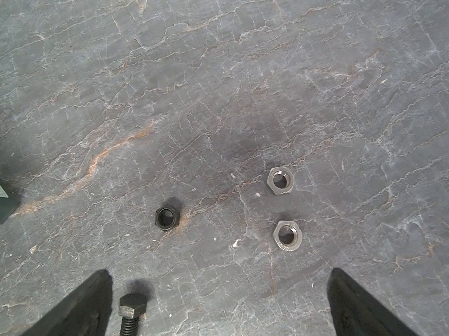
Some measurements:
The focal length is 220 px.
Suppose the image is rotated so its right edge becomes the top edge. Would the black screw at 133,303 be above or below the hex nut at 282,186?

below

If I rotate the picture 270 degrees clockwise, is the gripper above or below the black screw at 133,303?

above

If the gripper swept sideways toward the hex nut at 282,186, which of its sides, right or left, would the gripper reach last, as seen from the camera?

right

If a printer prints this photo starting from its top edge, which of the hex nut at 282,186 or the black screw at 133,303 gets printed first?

the hex nut

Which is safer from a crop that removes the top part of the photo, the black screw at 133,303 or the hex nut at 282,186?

the black screw

